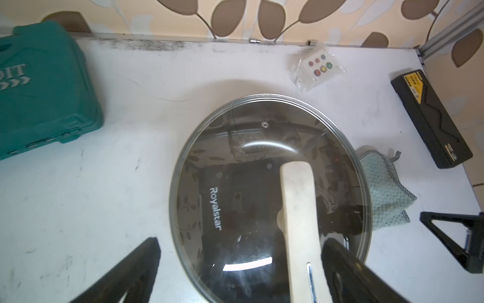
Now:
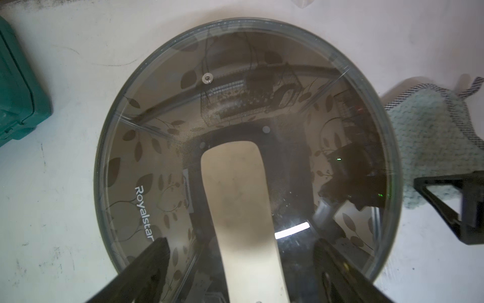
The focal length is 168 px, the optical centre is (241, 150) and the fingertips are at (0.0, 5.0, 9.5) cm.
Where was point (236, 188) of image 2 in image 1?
[301, 185]
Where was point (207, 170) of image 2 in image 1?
[286, 172]
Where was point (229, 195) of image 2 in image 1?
[297, 189]
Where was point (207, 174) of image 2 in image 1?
[286, 176]
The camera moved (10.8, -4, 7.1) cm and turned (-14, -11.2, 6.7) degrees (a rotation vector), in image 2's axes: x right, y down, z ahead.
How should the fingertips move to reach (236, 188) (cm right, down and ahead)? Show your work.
In image 1: (301, 185)
Lens distortion: small
With the camera's turn undone = (301, 185) rotated by (14, 11.2, -6.7) degrees = (342, 135)
Parallax in x = 342 - 236 = 106 px
Pixels from centre = 342 - 241 = 101 px
Depth = (focal length * move right - pixels from centre * move ahead) / parallax = (168 * 10.8 - 101 * 7.1) / 106 = (1814.4 - 717.1) / 106 = 1097.3 / 106 = 10.4 cm
Right of the camera = (x - centre x) * depth / focal length = (236 - 241) * 10.4 / 168 = -0.3 cm
Down from the camera = (y - centre y) * depth / focal length = (188 - 150) * 10.4 / 168 = 2.4 cm
Offset = (right, down, depth) - fingertips = (-0.3, 2.4, 10.4) - (0.0, 5.0, 9.5) = (-0.3, -2.6, 0.9) cm
Between the fingers? no
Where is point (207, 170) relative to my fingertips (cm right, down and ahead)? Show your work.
In image 1: (286, 172)
Lens distortion: small
With the camera's turn undone = (286, 172) rotated by (14, 11.2, -6.7) degrees = (324, 123)
Parallax in x = 324 - 207 = 117 px
Pixels from centre = 324 - 241 = 83 px
Depth = (focal length * move right - pixels from centre * move ahead) / parallax = (168 * 10.8 - 83 * 7.1) / 117 = (1814.4 - 589.3) / 117 = 1225.1 / 117 = 10.5 cm
Right of the camera = (x - centre x) * depth / focal length = (207 - 241) * 10.5 / 168 = -2.1 cm
Down from the camera = (y - centre y) * depth / focal length = (170 - 150) * 10.5 / 168 = 1.2 cm
Offset = (right, down, depth) - fingertips = (-2.1, 1.2, 10.5) - (0.0, 5.0, 9.5) = (-2.1, -3.8, 1.0) cm
Between the fingers? no
